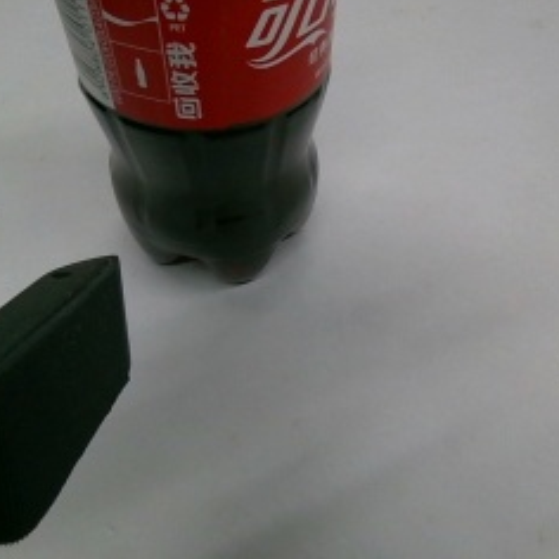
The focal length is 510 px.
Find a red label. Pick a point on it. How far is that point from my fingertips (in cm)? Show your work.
Where the fingertips would meet: at (364, 304), depth: about 11.2 cm
Red label: at (214, 55), depth: about 10.4 cm
Ahead = object depth - fingertip depth = 10.4 - 11.2 = -0.8 cm
Right of the fingertips: about -3.1 cm
Down from the fingertips: about -5.1 cm
Total distance = sqrt(ahead^2 + right^2 + down^2) = sqrt((-0.8)^2 + (-3.1)^2 + (-5.1)^2) = 6.0 cm
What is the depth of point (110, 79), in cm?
11.1
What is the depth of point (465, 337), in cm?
15.8
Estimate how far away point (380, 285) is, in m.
0.168
